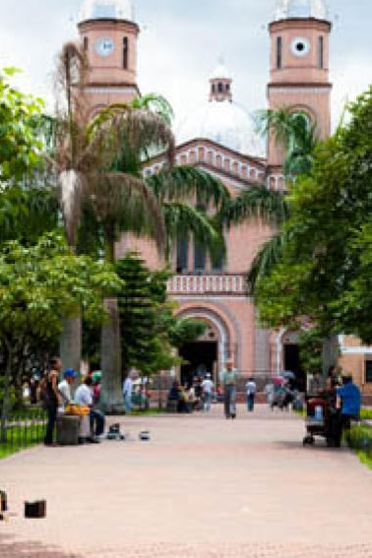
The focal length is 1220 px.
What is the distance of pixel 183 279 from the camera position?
177 feet

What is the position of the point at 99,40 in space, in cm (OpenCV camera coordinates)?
(-396, -1096, 5594)

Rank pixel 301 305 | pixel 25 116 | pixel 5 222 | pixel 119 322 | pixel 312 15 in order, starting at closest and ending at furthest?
pixel 25 116 < pixel 301 305 < pixel 5 222 < pixel 119 322 < pixel 312 15

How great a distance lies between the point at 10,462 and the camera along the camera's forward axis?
57.6 feet

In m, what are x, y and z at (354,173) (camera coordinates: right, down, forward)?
(3.07, -1.92, 22.25)

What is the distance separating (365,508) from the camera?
12442 millimetres

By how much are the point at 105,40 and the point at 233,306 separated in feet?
44.7

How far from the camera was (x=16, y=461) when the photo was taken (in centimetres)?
1775

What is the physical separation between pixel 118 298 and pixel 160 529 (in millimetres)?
28753

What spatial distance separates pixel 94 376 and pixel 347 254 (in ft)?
54.1

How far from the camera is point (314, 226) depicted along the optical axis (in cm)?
2245

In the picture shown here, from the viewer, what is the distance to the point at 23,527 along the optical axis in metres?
10.6

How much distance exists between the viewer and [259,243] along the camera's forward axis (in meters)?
55.8

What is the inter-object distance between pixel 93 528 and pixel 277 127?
21.7 meters

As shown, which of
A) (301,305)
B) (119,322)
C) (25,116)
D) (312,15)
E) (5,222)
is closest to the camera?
(25,116)

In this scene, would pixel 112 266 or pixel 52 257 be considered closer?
pixel 52 257

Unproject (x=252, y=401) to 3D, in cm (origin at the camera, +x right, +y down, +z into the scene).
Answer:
(229, 421, 4228)

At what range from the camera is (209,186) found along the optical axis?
110ft

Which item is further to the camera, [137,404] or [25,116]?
[137,404]

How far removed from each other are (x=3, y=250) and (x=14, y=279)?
473 centimetres

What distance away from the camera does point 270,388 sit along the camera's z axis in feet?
159

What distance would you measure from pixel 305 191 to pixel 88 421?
19.1ft
